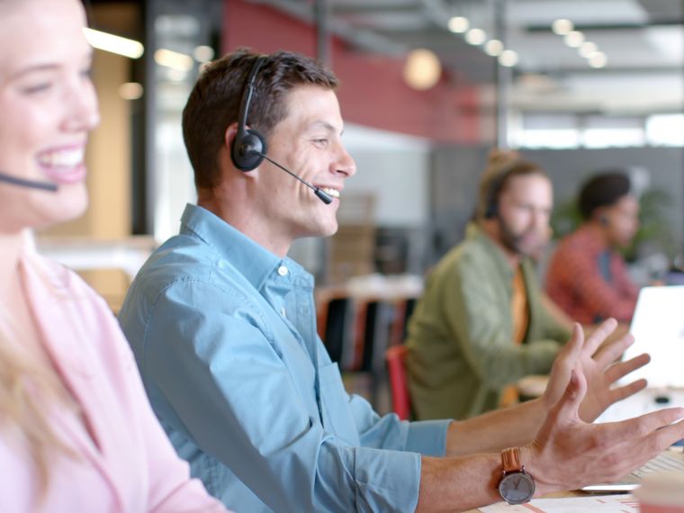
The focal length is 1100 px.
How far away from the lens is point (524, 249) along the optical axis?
399cm

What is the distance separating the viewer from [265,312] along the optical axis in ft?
5.97

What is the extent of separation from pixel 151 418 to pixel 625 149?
7.18 meters

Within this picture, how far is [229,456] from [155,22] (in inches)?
246

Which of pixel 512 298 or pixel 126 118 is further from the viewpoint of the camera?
pixel 126 118

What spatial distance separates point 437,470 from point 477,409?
2046 mm

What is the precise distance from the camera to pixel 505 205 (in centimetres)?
401

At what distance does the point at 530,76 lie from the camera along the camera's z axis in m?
8.55

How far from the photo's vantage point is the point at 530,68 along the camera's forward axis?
27.7 feet

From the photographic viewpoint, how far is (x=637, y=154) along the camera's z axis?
7.94 m

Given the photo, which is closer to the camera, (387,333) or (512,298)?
(512,298)

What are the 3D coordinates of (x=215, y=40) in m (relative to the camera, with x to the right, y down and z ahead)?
(-0.90, -1.53, 7.89)

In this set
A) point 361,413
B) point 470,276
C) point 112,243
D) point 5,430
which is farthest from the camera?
point 112,243

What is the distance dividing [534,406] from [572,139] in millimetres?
6244

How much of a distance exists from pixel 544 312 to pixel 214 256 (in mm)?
2630

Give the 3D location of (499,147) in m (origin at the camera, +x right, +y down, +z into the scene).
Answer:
(1.18, -0.82, 8.21)

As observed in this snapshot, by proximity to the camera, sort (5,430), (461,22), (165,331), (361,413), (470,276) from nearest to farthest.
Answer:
(5,430), (165,331), (361,413), (470,276), (461,22)

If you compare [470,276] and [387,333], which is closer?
[470,276]

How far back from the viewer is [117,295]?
21.9 feet

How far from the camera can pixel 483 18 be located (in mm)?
8788

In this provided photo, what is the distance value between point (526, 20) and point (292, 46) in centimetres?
191

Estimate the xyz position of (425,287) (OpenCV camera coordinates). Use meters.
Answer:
(0.30, 0.11, 3.97)

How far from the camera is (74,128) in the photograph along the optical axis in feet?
3.49
